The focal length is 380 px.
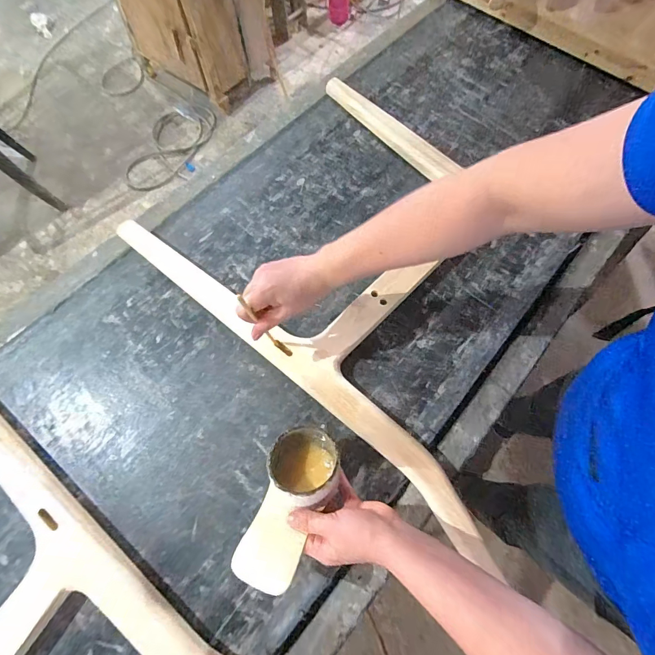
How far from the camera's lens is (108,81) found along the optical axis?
5.518 ft

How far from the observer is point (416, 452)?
51.0 centimetres

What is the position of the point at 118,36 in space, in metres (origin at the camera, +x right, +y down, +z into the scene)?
(-1.018, -1.427, 1.808)

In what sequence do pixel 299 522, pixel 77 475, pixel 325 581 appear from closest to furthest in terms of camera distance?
pixel 299 522 → pixel 325 581 → pixel 77 475

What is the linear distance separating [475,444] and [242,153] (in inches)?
26.04

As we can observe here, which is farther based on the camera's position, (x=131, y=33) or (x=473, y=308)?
(x=131, y=33)

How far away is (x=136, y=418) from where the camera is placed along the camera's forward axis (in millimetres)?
566

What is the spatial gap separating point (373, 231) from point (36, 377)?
56.1cm

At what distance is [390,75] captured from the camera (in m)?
0.784

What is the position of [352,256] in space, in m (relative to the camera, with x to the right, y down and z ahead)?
(0.028, -0.079, 0.407)

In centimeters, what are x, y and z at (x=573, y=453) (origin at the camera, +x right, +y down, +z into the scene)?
(28.0, 14.3, 42.2)

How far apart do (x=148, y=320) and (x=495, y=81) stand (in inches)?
33.25

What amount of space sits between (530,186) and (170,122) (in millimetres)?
1783

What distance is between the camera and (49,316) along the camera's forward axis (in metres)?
0.622

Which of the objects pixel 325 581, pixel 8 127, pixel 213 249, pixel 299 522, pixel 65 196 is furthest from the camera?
pixel 8 127

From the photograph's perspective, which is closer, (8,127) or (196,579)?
(196,579)

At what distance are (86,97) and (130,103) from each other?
173 mm

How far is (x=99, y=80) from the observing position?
166.6cm

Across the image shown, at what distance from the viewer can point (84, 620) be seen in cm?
49.5

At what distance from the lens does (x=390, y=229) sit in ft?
1.231

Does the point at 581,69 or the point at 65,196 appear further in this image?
the point at 65,196

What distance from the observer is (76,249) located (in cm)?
146.5

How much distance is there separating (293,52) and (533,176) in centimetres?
199.4
